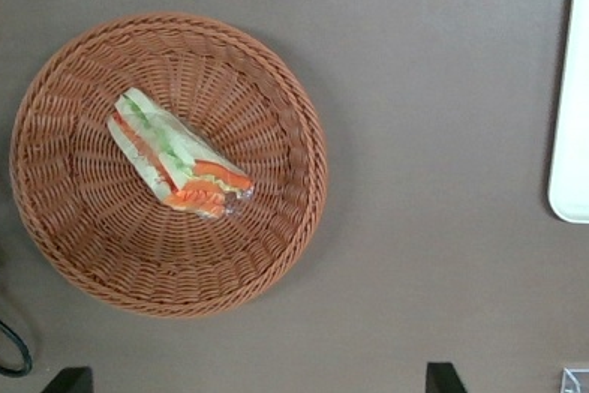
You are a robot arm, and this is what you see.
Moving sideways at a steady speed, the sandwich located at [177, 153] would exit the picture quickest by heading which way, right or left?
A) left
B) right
A
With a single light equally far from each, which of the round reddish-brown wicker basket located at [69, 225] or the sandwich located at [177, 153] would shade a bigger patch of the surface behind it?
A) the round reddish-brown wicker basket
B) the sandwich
A
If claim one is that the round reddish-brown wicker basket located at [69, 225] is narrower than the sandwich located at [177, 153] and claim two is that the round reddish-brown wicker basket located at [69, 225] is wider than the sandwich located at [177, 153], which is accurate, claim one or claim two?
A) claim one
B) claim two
B
